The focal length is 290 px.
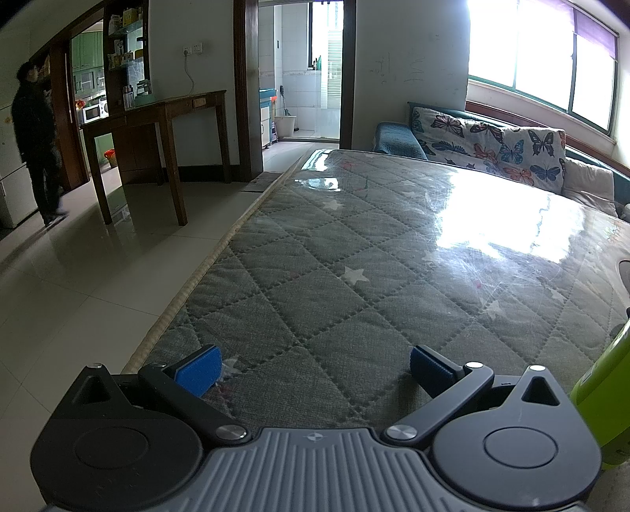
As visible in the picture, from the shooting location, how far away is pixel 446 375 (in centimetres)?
9.6

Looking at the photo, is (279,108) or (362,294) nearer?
(362,294)

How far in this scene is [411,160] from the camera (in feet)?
1.449

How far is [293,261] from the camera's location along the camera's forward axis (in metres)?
0.205

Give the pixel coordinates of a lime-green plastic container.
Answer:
(602, 401)

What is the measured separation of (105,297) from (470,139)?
6.793 ft

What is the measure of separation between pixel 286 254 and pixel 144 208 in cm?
206.0

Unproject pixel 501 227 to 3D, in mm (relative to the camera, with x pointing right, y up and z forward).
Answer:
(199, 50, 267)

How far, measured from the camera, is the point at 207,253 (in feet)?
4.469

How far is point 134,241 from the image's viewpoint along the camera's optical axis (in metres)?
1.463

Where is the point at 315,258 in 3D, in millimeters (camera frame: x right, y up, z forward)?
(-1, 11, 209)

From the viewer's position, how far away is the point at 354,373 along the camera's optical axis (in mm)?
134

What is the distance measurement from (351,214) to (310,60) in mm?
4128

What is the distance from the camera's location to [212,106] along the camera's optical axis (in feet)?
5.389

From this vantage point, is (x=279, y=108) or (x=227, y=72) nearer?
(x=227, y=72)

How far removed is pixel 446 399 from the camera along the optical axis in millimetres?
72

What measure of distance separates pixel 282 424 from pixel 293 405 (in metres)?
0.010

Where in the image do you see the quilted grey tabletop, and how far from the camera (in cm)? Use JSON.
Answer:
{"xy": [354, 244], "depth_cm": 22.5}

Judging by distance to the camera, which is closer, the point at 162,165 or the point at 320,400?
the point at 320,400
